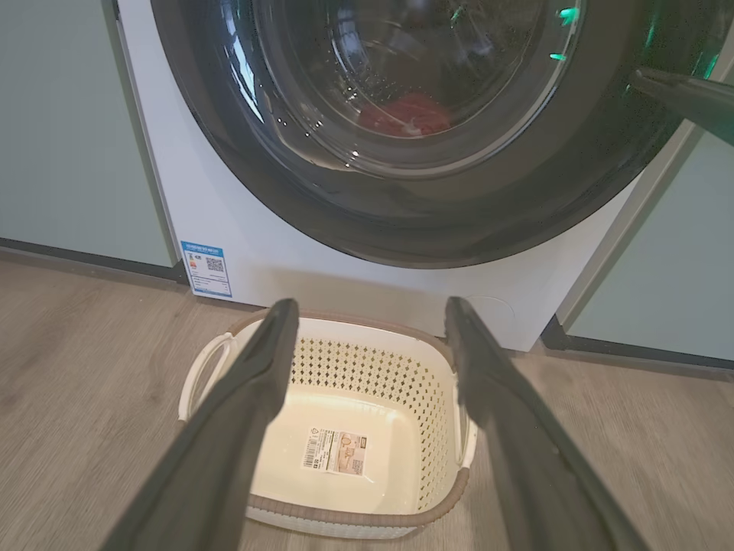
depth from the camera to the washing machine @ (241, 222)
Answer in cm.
Approximately 54.4 cm.
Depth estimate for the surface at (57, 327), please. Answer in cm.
Approximately 64.7 cm.
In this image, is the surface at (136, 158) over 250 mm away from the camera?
Yes.
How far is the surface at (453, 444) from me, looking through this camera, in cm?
Approximately 41.4 cm.
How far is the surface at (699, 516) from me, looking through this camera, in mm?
Approximately 488 mm.
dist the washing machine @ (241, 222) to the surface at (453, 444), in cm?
Approximately 40.2 cm.
